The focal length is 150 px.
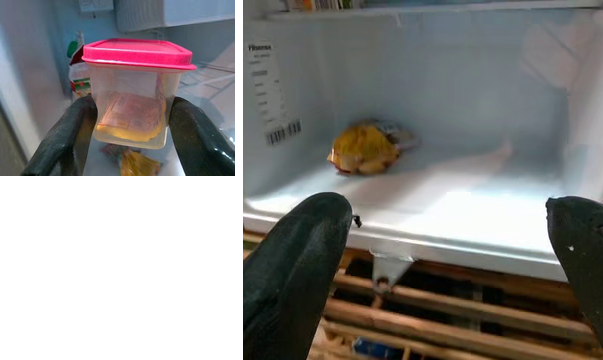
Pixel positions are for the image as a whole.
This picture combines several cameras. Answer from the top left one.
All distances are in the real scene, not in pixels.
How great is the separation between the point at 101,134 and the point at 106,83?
0.139 feet

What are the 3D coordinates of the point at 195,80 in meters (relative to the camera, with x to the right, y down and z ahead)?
(0.188, -0.018, 0.368)

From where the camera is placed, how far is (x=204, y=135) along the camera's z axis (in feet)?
0.197

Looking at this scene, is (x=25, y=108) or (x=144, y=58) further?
(x=25, y=108)

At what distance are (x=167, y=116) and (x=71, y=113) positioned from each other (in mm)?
61

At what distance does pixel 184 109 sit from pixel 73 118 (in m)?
0.057

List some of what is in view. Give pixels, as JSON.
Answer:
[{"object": "snack bag", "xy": [138, 165]}]

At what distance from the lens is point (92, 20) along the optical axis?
382mm

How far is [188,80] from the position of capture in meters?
0.365

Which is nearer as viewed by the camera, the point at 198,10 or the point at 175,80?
the point at 175,80

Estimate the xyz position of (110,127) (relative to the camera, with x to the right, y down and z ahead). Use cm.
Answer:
(-0.6, 2.9, 10.9)

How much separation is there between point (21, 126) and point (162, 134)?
0.113 meters

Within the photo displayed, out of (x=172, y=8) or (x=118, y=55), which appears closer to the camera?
(x=118, y=55)

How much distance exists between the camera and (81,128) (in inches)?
2.59

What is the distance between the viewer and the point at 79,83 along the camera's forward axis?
233 millimetres

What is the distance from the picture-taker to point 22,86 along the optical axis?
0.439 ft

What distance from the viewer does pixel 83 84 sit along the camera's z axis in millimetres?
236

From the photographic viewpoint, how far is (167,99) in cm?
9.2
